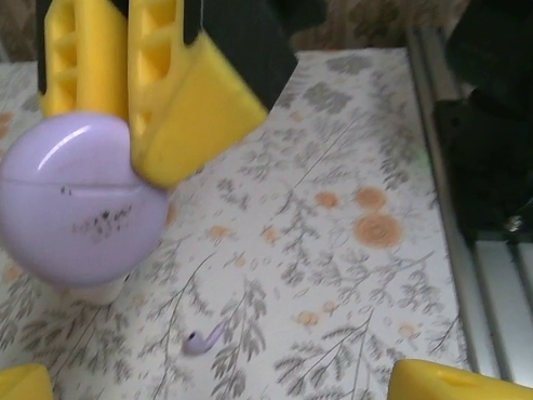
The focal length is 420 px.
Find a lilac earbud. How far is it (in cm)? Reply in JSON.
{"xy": [197, 345], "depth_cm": 29.7}
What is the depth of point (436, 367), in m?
0.081
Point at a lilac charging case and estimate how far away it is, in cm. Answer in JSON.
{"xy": [79, 218], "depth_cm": 10.7}
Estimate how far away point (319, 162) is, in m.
0.431
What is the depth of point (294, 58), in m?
0.137
